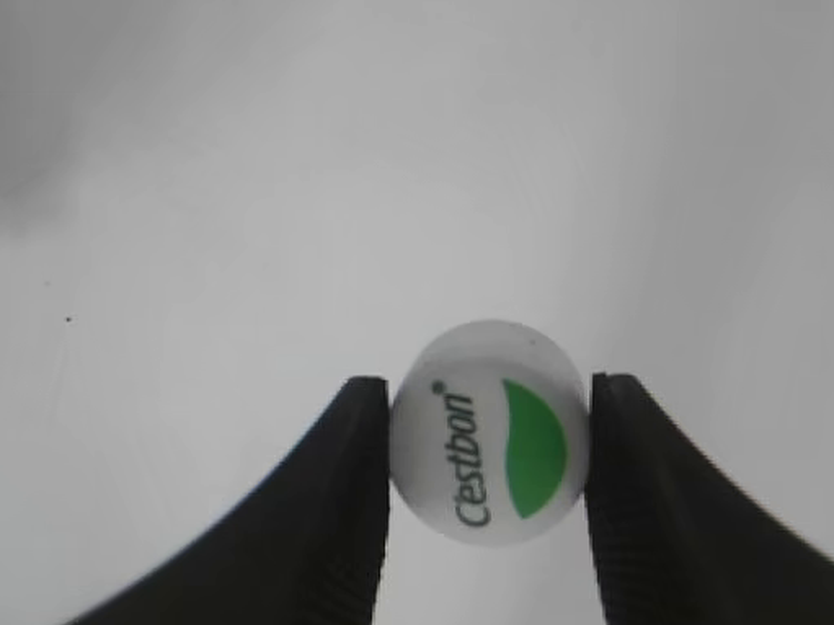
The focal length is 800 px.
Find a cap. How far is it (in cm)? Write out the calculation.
Location: (488, 433)
Edges: (489, 320), (489, 545)
Apparent span = 545 - 320 = 225 px
True span ≈ 3.5 cm
Distance from the camera = focal length × true span / apparent span = 800 × 3.5 / 225 = 12.4 cm
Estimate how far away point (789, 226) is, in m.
0.268
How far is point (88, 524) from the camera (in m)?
0.310
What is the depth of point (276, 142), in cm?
26.4
